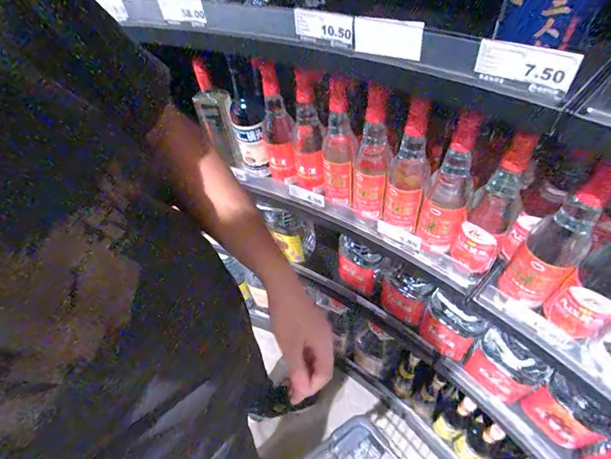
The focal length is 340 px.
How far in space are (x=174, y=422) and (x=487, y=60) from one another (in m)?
0.572

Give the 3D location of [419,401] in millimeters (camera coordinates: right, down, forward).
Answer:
(329, 495, 980)

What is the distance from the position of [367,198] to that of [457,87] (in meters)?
0.274

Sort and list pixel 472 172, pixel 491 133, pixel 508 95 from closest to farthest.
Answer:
pixel 508 95, pixel 491 133, pixel 472 172

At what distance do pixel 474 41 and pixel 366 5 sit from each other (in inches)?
6.85

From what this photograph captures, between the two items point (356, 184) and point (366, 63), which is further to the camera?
point (356, 184)

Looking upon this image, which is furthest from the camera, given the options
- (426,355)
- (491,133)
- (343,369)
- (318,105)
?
(343,369)

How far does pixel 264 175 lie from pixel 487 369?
62.1 centimetres

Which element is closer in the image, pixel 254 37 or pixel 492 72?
pixel 492 72

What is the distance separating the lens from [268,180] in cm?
78.4

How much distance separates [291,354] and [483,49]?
1.299 ft

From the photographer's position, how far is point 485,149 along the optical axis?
46.4 centimetres

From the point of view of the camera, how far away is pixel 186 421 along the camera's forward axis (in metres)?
0.455

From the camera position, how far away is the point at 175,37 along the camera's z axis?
635 mm

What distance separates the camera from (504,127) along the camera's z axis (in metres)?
0.409

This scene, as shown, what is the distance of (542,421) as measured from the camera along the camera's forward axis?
661 millimetres

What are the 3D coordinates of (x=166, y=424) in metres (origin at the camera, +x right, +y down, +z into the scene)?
(-0.180, 0.253, 0.442)

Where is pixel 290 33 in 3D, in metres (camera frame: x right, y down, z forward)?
(-0.022, -0.289, 0.504)

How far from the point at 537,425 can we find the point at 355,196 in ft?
1.902

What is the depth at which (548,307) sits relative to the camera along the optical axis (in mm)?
495

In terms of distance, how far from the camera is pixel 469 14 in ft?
1.137

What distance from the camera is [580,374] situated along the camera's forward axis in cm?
49.5

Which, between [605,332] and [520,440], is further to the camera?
[520,440]
